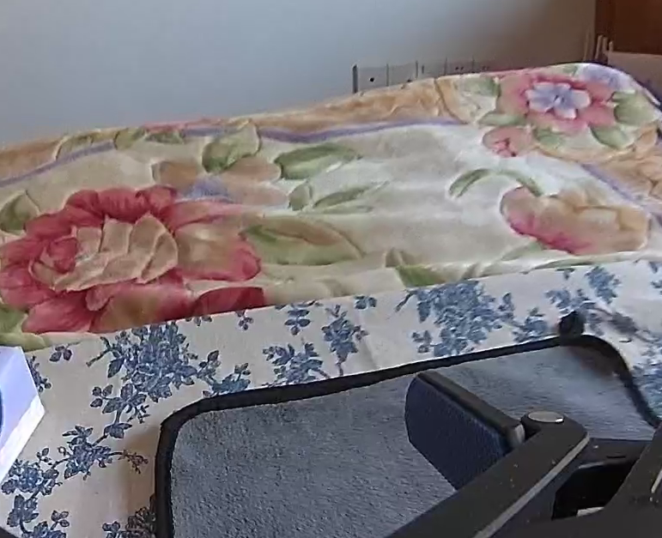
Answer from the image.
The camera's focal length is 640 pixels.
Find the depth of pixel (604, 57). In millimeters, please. 1377 mm
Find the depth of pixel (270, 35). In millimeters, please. 1392 mm
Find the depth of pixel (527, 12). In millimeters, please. 1501 mm
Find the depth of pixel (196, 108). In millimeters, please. 1440 mm
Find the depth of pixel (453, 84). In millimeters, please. 826 mm
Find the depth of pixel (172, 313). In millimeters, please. 469 mm
